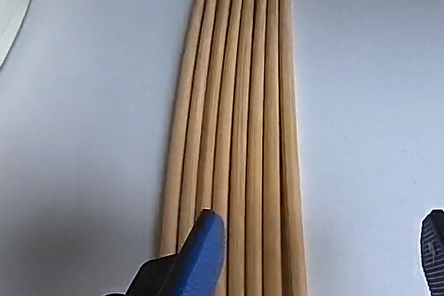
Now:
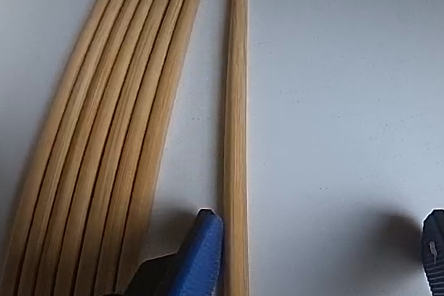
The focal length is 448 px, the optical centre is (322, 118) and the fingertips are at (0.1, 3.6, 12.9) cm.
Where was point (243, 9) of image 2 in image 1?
[289, 33]
